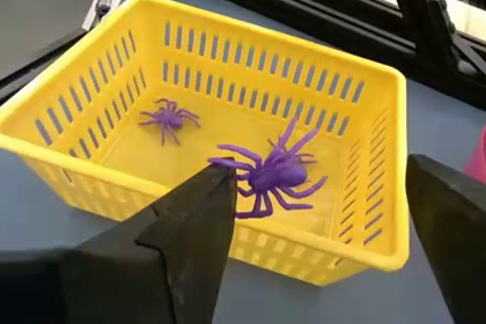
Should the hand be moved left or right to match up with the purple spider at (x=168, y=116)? left
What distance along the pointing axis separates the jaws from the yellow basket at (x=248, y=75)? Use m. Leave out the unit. 0.115
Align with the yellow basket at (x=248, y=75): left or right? left
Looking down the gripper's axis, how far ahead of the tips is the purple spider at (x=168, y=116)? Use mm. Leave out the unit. 104
